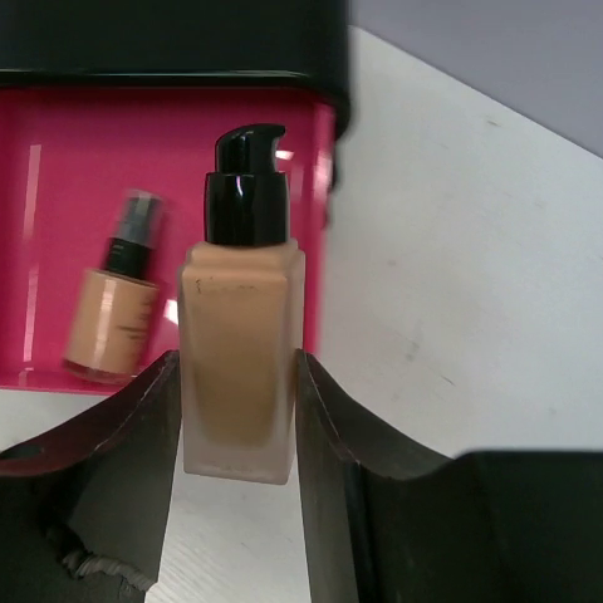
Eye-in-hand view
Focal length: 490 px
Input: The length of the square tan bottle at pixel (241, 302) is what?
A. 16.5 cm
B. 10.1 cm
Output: B
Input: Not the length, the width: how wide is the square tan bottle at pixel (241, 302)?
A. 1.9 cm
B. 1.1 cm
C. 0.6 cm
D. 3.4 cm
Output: D
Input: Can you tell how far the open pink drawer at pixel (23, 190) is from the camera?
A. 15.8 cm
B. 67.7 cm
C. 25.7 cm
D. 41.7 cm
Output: C
